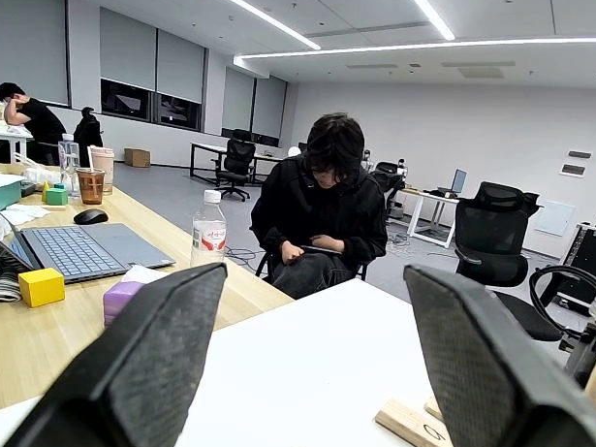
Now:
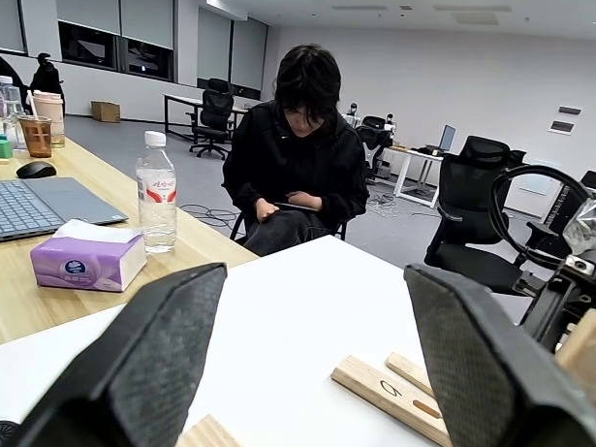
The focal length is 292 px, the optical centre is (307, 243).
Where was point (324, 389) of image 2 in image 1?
[369, 431]
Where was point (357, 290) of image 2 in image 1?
[388, 334]
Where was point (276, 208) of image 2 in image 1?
[301, 251]
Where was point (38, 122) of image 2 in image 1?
[93, 174]
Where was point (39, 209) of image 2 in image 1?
[98, 254]
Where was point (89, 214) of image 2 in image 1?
[142, 258]
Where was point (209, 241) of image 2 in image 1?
[244, 282]
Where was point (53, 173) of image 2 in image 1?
[106, 219]
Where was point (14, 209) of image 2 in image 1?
[76, 254]
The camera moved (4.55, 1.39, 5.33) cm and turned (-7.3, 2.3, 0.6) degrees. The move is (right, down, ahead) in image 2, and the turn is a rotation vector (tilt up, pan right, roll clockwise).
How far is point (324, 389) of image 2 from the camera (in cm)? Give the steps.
Match in image 1: (369, 431)
Lens distortion: small
With the camera's turn undone = (369, 431) rotated by (7.3, -2.3, -0.6) degrees = (355, 380)
Disparity in x = 355 − 324 = 31 px
Pixels from centre = 355 − 307 = 48 px
Depth = (focal length × move right − pixels from centre × move ahead) / disparity = (292 × 4.55 − 48 × 5.33) / 31 = (1328.6 − 255.84) / 31 = 1072.76 / 31 = 34.6 cm
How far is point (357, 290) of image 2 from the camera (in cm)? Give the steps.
Match in image 1: (388, 334)
Lens distortion: small
With the camera's turn undone = (388, 334) rotated by (7.3, -2.3, -0.6) degrees = (374, 293)
Disparity in x = 374 − 357 = 17 px
Pixels from centre = 374 − 307 = 67 px
Depth = (focal length × move right − pixels from centre × move ahead) / disparity = (292 × 4.55 − 67 × 5.33) / 17 = (1328.6 − 357.11) / 17 = 971.49 / 17 = 57.1 cm
